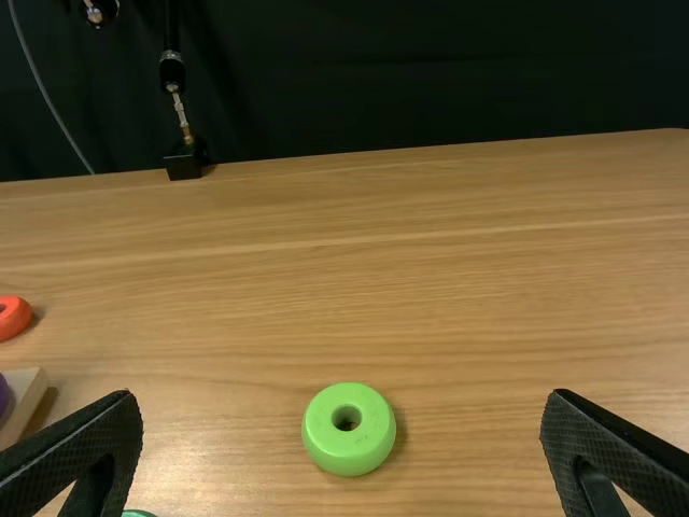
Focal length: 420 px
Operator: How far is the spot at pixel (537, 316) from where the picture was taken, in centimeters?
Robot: 31.4 centimeters
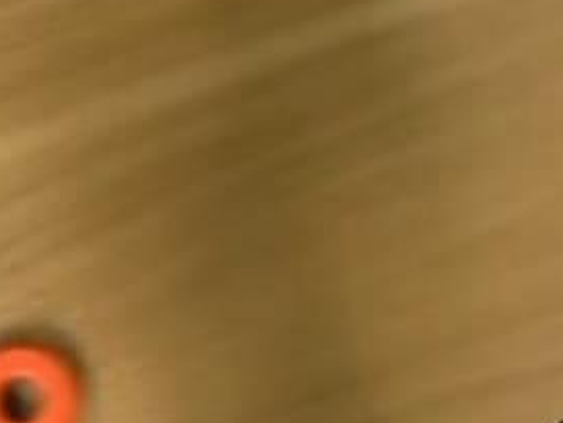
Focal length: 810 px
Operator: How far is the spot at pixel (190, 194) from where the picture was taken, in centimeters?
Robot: 32.2 centimeters
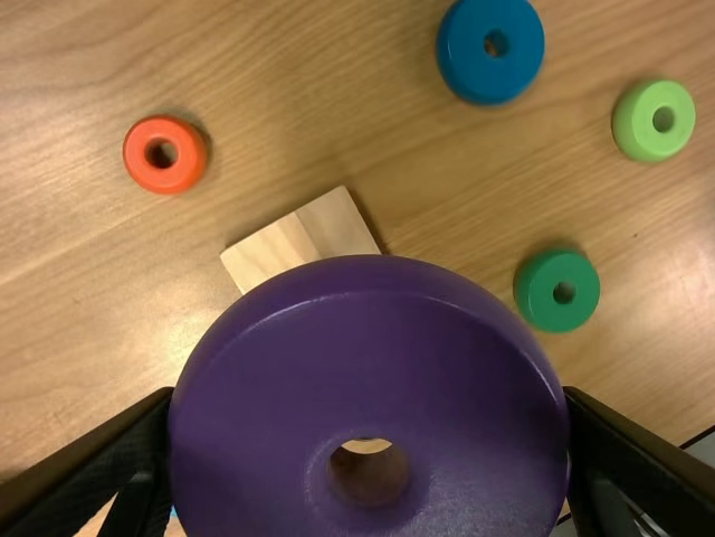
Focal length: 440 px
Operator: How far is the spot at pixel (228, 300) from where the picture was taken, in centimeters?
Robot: 27.3 centimeters
